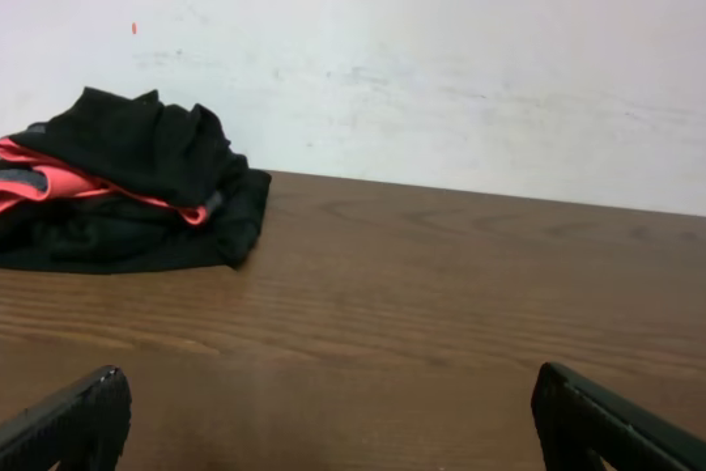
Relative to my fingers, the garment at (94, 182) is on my left.
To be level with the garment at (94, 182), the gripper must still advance 26.3 cm.
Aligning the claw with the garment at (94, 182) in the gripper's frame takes 19.0 cm to the left and 4.2 cm down.
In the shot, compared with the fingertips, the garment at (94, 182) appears higher.
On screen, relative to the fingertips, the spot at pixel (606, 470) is lower.
